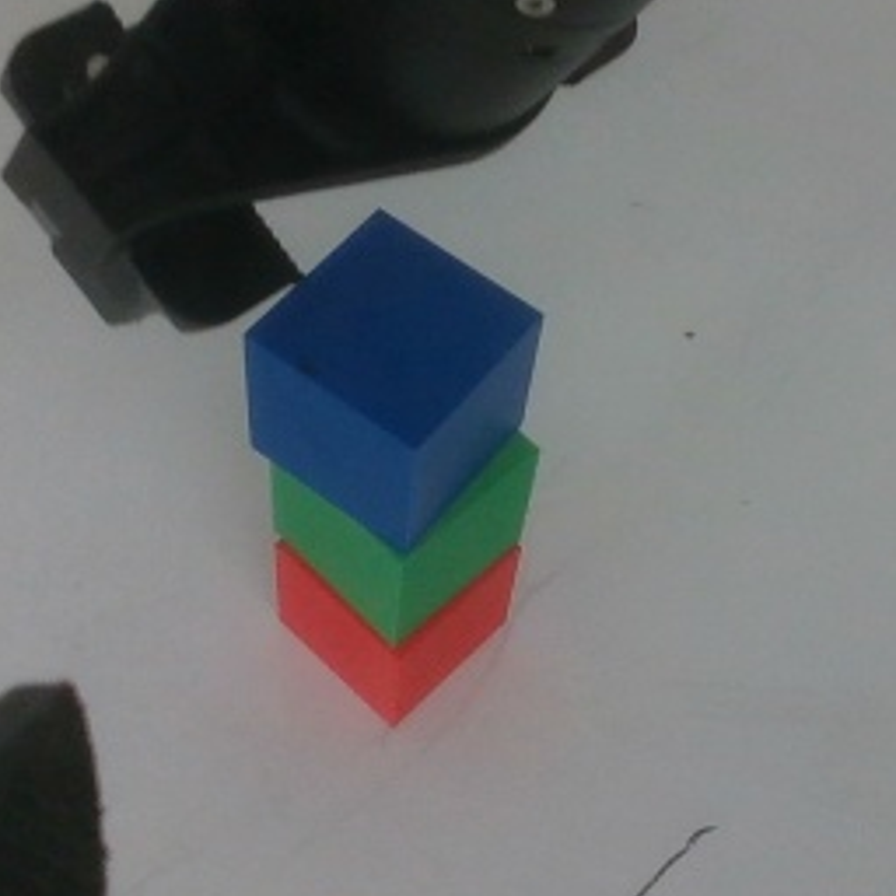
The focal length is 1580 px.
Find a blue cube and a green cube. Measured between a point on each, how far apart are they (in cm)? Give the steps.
Blue cube: at (393, 348), depth ≈ 35.5 cm
Green cube: at (393, 582), depth ≈ 40.3 cm
Difference in the image plane ≈ 5.9 cm
Depth difference = 40.3 - 35.5 = 4.8 cm
Distance = √(difference in the image plane² + depth difference²) = √(5.9² + 4.8²) = 7.6 cm
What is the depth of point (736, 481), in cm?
54.3
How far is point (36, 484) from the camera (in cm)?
52.8
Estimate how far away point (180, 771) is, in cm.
47.6
